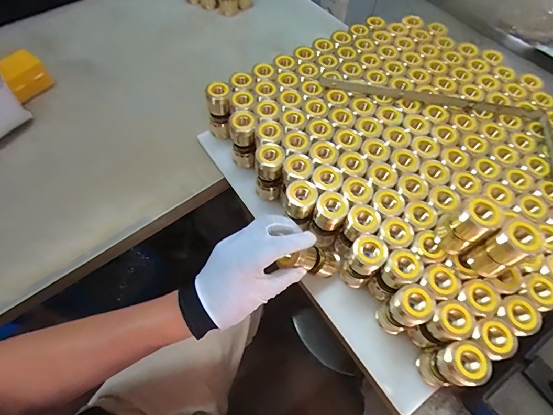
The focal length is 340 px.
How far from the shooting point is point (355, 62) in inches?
22.34

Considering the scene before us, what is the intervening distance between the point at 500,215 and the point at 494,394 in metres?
0.201

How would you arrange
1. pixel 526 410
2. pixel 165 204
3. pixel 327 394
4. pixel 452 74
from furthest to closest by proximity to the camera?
1. pixel 327 394
2. pixel 452 74
3. pixel 165 204
4. pixel 526 410

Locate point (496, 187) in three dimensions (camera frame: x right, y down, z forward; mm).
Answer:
(291, -26, 443)

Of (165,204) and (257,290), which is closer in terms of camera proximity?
(257,290)

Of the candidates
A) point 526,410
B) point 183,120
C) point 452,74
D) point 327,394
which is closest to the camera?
point 526,410

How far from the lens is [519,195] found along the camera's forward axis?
1.446ft

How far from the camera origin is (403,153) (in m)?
0.466

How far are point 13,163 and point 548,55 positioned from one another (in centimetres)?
94.3

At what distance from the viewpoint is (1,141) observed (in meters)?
0.539

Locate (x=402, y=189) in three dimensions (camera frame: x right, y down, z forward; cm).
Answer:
(16.9, -2.4, 44.9)

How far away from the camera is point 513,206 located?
17.34 inches

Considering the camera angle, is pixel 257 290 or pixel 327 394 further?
pixel 327 394

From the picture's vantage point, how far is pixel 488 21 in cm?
66.9

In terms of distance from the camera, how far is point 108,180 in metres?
0.622

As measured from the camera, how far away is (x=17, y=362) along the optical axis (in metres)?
0.335

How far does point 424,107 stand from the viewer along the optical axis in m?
0.515

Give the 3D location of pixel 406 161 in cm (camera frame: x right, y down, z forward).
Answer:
(18.1, -6.5, 46.8)

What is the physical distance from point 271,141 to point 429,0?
1.881ft

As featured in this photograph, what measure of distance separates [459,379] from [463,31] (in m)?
0.714

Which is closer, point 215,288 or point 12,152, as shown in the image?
point 215,288

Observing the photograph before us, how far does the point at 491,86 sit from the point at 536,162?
0.159 meters

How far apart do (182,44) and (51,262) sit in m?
0.460
